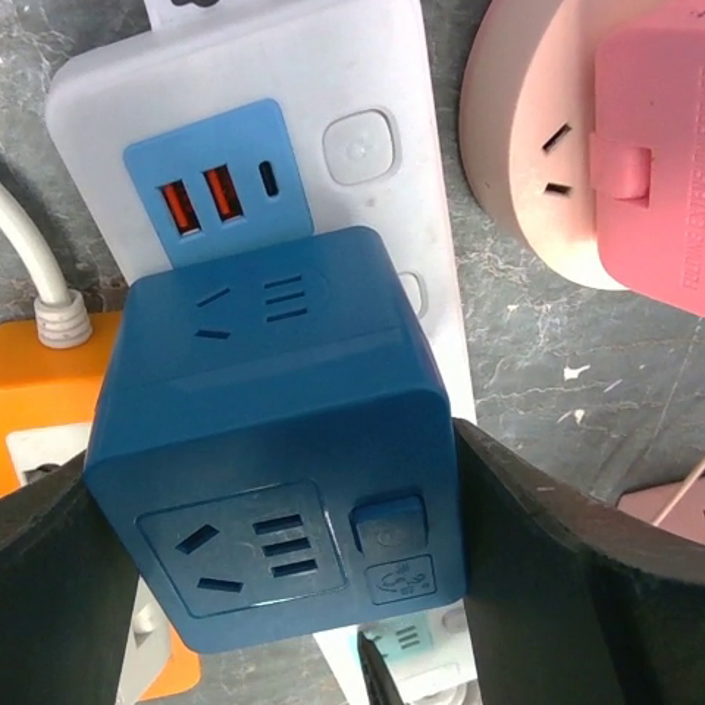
In a left-right mirrored copy of this photo, which side shows the orange socket block at (38,382), left or right?
right
Scanning the photo from the right edge inward, does the blue cube plug show up earlier than the orange socket block at (38,382)?
yes
